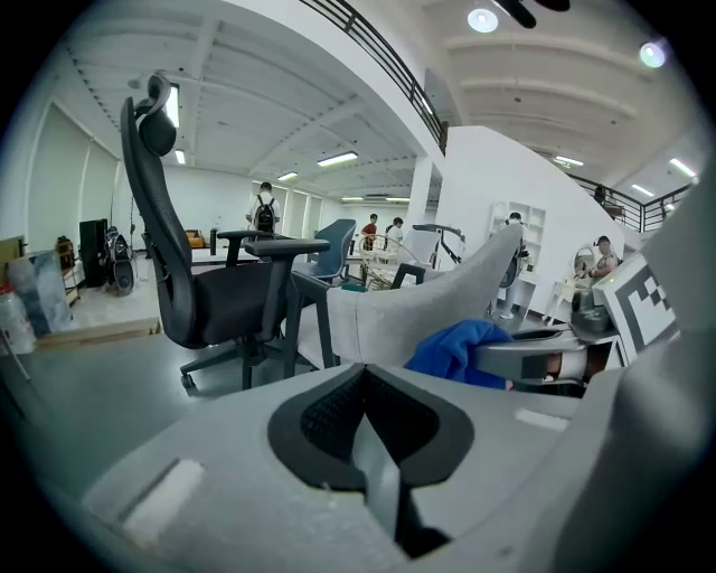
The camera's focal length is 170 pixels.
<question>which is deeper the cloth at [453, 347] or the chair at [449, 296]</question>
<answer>chair</answer>
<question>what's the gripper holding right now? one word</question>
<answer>Nothing</answer>
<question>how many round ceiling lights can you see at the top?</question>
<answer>There are two round ceiling lights.</answer>
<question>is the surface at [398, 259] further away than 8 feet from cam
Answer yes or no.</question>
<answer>no</answer>
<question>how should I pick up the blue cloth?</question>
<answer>Pinch a loose fold and lift slowly so it doesn't snag on anything nearby.</answer>
